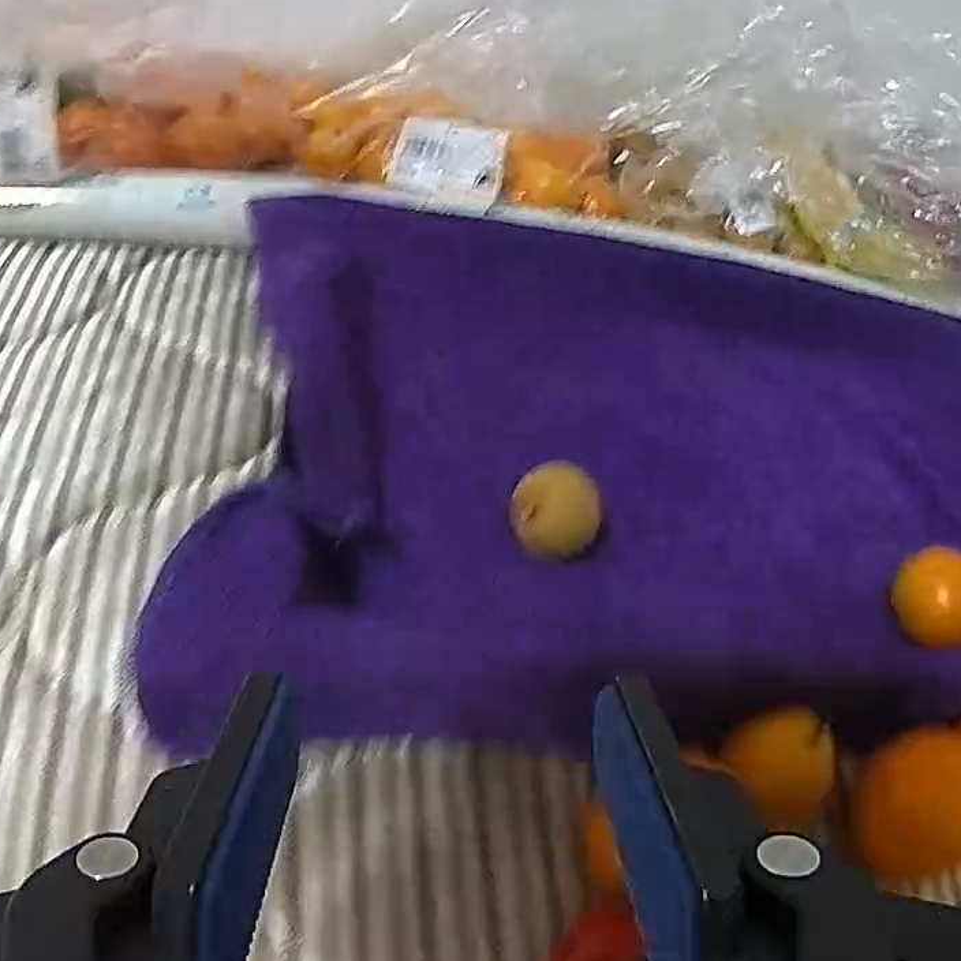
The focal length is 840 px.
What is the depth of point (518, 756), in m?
0.214
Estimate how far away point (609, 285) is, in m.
0.342
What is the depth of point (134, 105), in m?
0.363
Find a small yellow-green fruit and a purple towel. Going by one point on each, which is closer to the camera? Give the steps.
Small yellow-green fruit: pixel (553, 509), depth ≈ 24.2 cm
Purple towel: pixel (735, 411), depth ≈ 32.4 cm
Comparison: 24.2 < 32.4
Closer to the camera: small yellow-green fruit
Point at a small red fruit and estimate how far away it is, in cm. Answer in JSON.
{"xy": [598, 957], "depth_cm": 16.0}
